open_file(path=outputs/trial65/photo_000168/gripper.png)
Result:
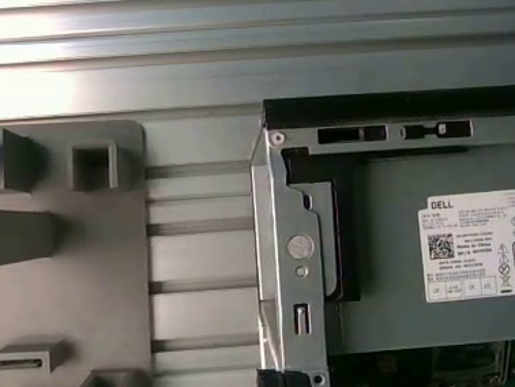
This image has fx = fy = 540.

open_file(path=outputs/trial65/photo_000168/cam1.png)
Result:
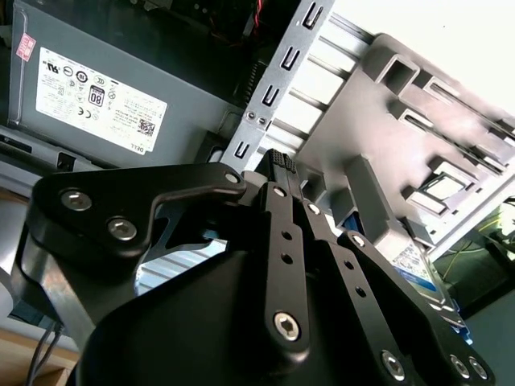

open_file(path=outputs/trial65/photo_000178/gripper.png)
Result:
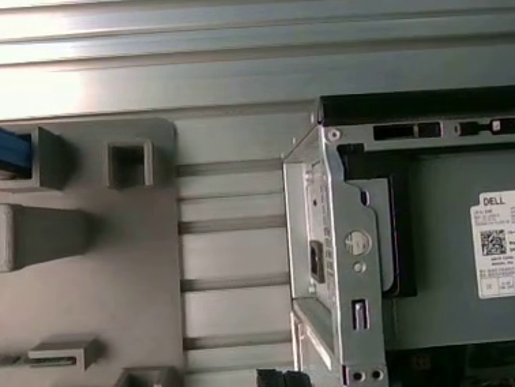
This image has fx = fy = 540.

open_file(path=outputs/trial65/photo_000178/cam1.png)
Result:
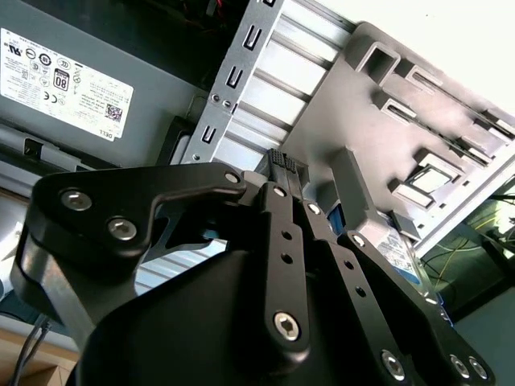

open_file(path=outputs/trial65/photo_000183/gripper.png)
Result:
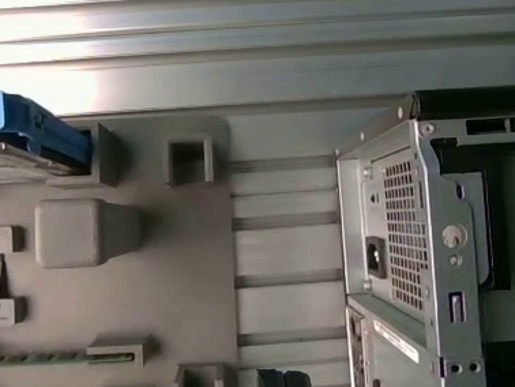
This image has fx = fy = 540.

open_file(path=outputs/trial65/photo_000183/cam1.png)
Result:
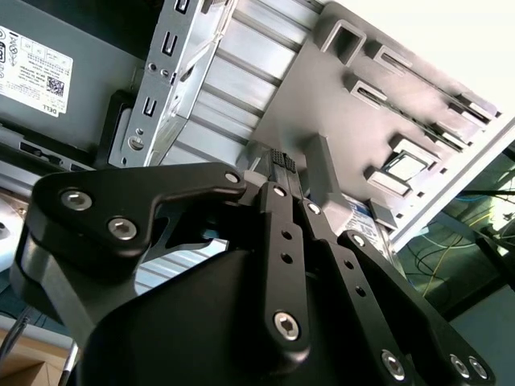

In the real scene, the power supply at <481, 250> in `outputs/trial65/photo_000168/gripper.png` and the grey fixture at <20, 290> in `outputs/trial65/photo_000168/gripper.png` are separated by 292mm, point to point.
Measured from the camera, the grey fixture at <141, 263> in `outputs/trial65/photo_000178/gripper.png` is 366mm away.
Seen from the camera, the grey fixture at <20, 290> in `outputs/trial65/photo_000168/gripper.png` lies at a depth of 361mm.
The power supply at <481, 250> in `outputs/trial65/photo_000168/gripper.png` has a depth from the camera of 220mm.
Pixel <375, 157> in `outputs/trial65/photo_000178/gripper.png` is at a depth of 209mm.
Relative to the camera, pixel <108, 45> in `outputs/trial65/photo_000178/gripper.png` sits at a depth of 374mm.
